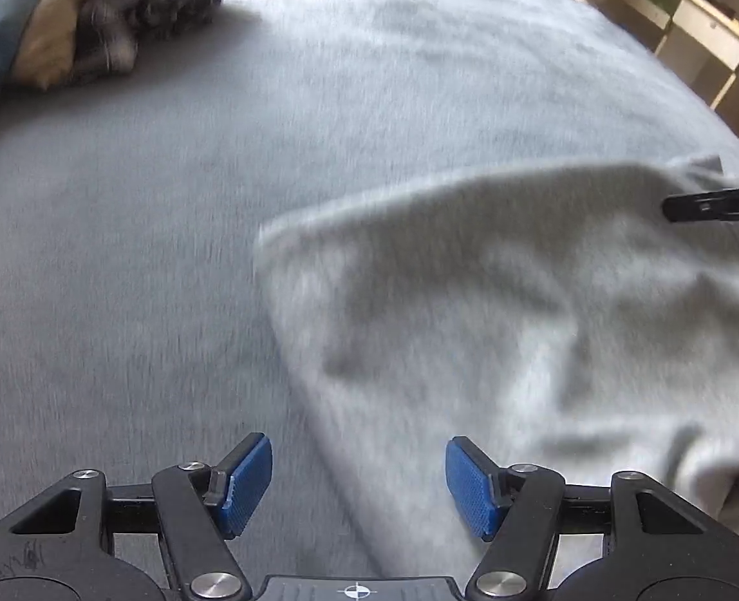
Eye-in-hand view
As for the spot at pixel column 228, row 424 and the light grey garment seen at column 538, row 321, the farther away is the light grey garment seen at column 538, row 321.
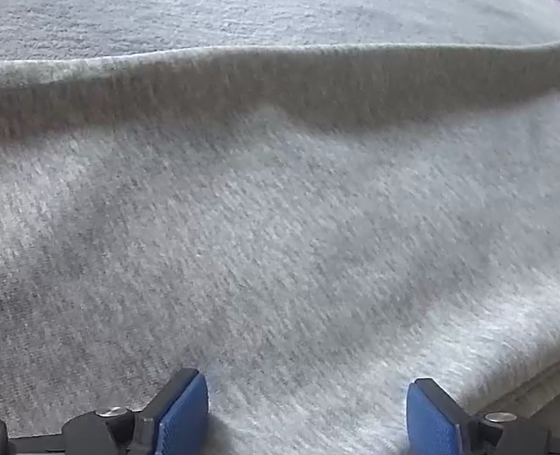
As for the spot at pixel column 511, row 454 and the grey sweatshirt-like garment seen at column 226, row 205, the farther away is the grey sweatshirt-like garment seen at column 226, row 205.
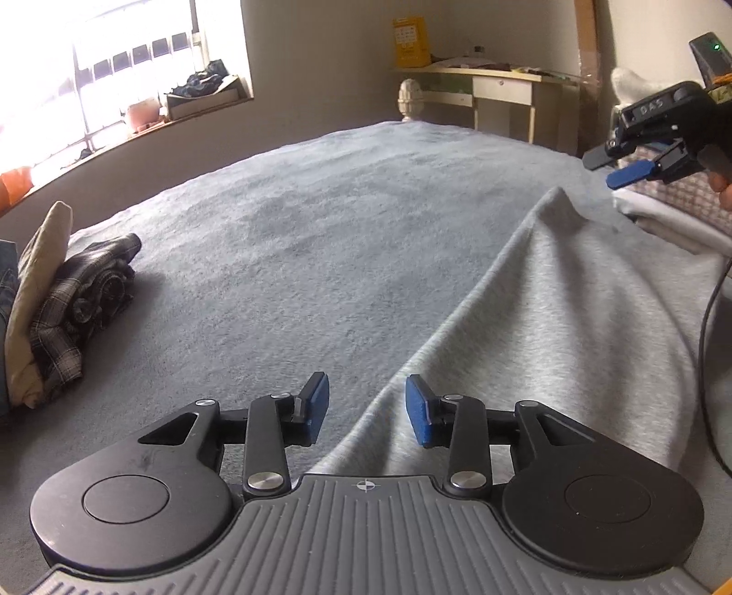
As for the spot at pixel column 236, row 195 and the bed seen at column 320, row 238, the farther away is the spot at pixel column 236, row 195.
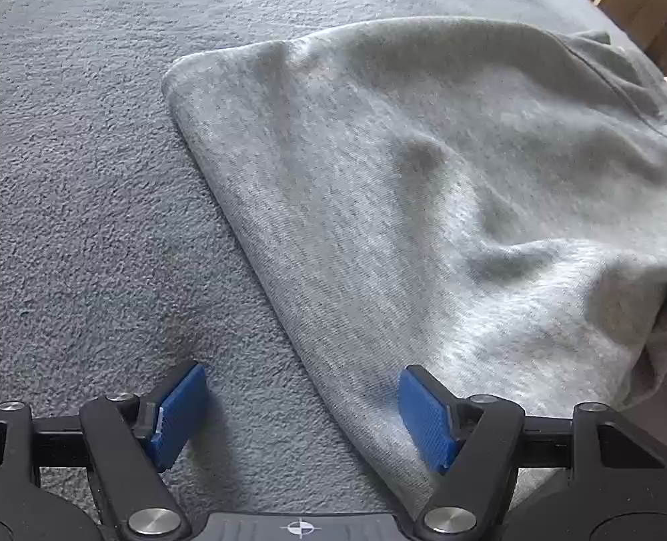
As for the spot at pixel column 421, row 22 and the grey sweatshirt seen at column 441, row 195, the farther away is the spot at pixel column 421, row 22.
